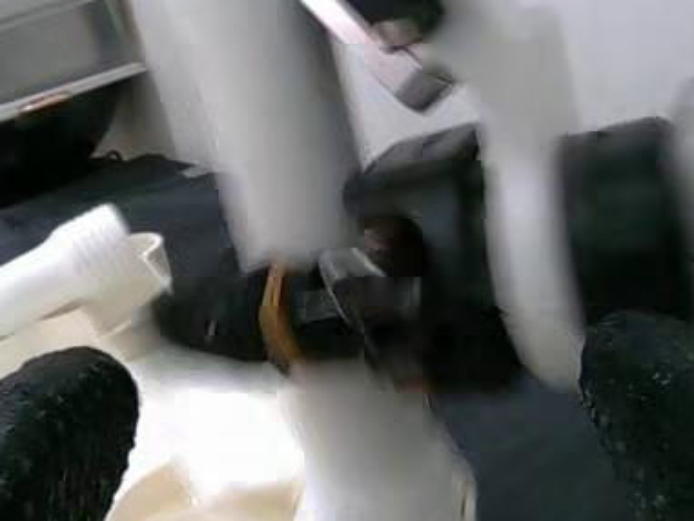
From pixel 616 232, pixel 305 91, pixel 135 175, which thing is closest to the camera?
pixel 616 232

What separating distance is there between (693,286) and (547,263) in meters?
0.027

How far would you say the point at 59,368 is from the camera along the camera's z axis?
0.285 feet

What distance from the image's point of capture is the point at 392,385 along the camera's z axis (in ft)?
0.625

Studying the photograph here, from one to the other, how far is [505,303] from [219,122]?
84 mm

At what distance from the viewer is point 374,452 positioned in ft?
0.661

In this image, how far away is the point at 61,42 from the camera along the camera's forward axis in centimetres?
86.5

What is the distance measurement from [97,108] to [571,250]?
840mm

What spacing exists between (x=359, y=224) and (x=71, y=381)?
111 millimetres

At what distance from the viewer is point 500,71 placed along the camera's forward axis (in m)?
0.156

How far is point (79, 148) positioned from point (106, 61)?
0.112 meters

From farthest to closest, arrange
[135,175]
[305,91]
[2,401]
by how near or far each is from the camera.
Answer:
1. [135,175]
2. [305,91]
3. [2,401]

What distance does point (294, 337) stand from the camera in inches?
7.15

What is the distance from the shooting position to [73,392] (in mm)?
82

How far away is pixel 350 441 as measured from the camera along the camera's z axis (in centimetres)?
19.9

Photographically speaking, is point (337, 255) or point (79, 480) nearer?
point (79, 480)

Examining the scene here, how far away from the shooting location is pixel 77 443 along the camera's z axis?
80 mm

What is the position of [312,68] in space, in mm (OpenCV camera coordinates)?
(-9, -46, 183)

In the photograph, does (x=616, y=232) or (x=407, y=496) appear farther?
(x=407, y=496)

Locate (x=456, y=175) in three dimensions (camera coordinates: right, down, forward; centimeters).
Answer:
(2.3, -1.8, 16.4)

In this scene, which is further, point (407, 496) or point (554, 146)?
point (407, 496)

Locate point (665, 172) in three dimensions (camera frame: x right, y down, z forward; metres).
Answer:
(0.060, -0.017, 0.145)

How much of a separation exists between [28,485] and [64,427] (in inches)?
0.41
